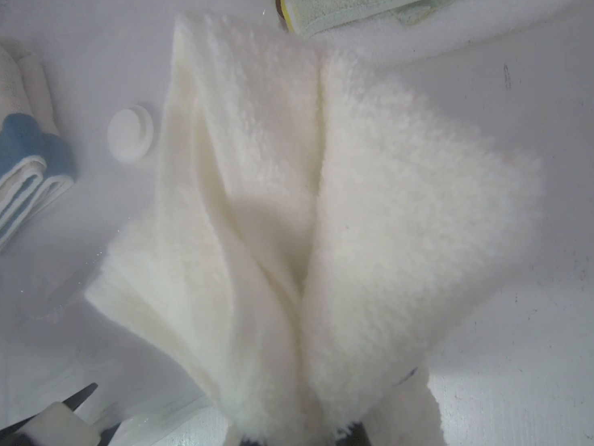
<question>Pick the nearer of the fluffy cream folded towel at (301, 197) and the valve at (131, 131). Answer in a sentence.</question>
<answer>The nearer to the camera, of the fluffy cream folded towel at (301, 197) and the valve at (131, 131), is the fluffy cream folded towel.</answer>
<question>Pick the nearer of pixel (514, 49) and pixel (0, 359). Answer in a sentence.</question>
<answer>The nearer to the camera, of pixel (514, 49) and pixel (0, 359), is pixel (514, 49).</answer>
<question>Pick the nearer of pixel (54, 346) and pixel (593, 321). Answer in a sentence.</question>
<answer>The nearer to the camera, of pixel (54, 346) and pixel (593, 321), is pixel (593, 321).</answer>
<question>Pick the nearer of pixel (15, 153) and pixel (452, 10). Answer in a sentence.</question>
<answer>The nearer to the camera, of pixel (15, 153) and pixel (452, 10), is pixel (452, 10).</answer>
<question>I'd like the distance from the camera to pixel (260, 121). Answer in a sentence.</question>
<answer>Seen from the camera, pixel (260, 121) lies at a depth of 7.5 centimetres.</answer>
